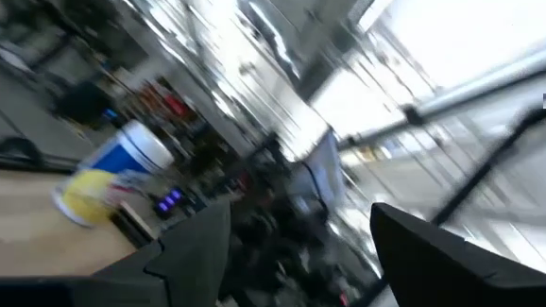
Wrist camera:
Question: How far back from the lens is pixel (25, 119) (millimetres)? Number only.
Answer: 2454

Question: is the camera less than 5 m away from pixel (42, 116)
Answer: yes

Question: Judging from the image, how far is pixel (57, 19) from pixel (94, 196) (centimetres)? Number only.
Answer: 359.5

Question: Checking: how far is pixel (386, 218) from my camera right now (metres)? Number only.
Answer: 0.094

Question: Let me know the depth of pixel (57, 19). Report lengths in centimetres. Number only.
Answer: 320.0

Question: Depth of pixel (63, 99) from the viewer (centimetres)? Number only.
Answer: 319.9

